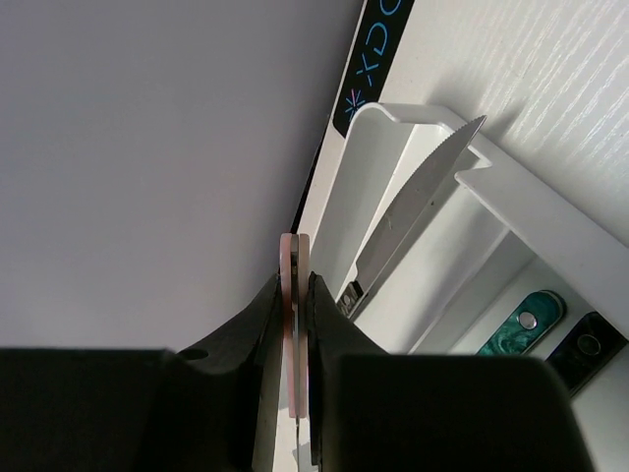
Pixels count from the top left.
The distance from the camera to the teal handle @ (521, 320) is 140 mm.
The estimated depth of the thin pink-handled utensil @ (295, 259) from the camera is 129 mm.
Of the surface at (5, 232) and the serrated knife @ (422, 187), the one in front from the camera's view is the serrated knife @ (422, 187).
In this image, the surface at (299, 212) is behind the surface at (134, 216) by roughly 77 mm.
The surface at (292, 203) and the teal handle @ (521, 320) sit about 207 mm from each other.
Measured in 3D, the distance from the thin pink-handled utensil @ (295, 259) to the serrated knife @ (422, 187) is 78 mm.
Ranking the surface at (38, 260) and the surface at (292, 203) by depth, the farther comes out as the surface at (292, 203).
